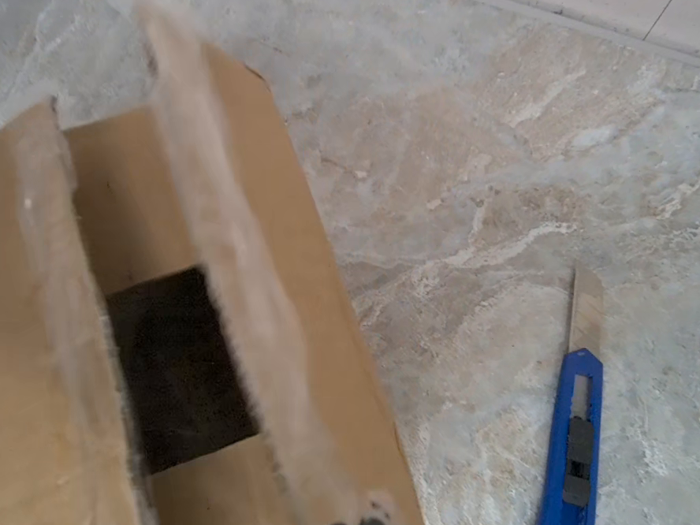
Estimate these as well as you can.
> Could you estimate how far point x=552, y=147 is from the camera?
38.3 cm.
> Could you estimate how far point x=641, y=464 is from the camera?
31.7 cm.
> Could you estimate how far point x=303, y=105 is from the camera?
38.7 cm.
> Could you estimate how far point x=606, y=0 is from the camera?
42.4 cm.
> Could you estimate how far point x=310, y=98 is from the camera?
38.9 cm.
